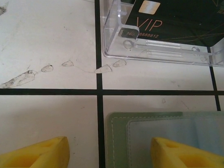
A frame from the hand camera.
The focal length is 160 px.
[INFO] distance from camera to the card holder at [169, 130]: 113 millimetres
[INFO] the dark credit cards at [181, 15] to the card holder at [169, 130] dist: 77 millimetres
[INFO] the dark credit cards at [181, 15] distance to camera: 107 millimetres
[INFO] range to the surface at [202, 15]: 110 millimetres
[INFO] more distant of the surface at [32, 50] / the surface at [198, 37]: The surface at [198, 37]
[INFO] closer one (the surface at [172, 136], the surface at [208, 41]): The surface at [172, 136]
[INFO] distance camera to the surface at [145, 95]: 117 millimetres
